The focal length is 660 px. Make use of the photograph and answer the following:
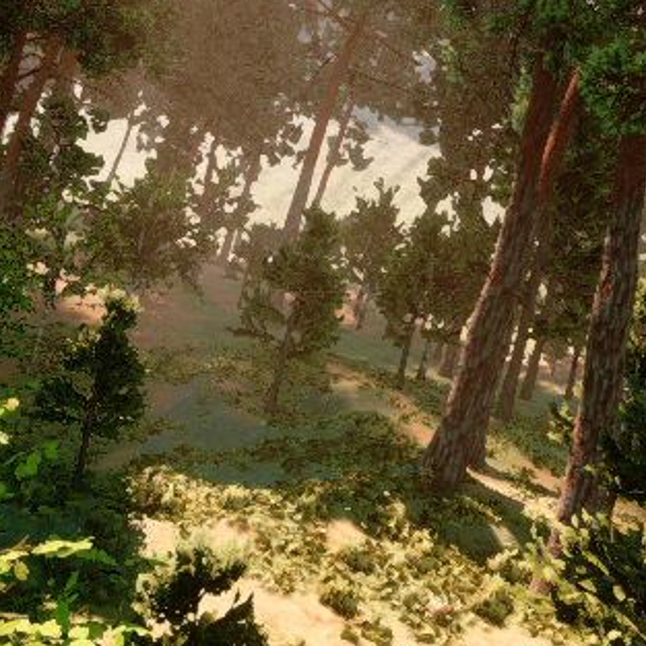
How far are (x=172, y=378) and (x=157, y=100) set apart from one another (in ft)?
138

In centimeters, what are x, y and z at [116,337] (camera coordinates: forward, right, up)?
(1245, -383, -18)

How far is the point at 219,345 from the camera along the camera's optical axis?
126 ft

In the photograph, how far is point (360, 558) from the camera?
499 inches

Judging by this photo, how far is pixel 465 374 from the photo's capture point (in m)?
16.0

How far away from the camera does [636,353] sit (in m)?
15.8

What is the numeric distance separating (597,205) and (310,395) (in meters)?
16.4

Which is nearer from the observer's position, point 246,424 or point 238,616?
point 238,616

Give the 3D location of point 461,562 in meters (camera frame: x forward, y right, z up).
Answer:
(13.74, 2.68, -4.48)

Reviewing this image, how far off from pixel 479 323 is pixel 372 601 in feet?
22.0

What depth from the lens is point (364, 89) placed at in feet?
198

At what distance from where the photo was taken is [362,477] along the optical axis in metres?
16.0

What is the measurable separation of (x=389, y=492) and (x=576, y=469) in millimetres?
4281

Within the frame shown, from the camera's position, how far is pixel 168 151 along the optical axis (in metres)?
45.8

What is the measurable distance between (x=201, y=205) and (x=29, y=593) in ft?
143

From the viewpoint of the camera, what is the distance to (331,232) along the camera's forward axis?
27.0 meters

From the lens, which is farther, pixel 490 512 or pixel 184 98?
pixel 184 98

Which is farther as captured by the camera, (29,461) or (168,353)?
(168,353)

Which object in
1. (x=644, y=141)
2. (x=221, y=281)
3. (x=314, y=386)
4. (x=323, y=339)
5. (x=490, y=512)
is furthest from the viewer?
(x=221, y=281)

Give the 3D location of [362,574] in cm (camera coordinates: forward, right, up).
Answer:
(1249, 69, -428)

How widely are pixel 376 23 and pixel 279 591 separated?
191ft

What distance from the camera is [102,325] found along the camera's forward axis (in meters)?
11.7

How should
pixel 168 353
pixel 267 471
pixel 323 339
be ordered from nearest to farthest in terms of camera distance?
pixel 267 471 < pixel 323 339 < pixel 168 353
